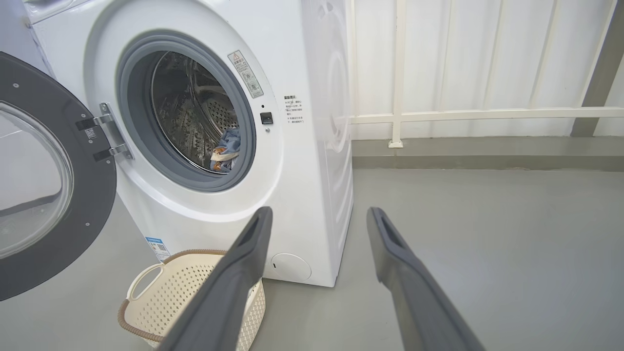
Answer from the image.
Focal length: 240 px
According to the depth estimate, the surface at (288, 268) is 58.2 cm from the camera.
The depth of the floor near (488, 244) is 65.7 cm.
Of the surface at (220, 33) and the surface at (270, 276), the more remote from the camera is the surface at (270, 276).
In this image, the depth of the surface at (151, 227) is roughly 65.6 cm.
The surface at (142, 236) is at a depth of 89.9 cm.
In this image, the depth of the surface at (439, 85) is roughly 105.5 cm.
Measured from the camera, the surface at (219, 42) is 38.4 cm away.
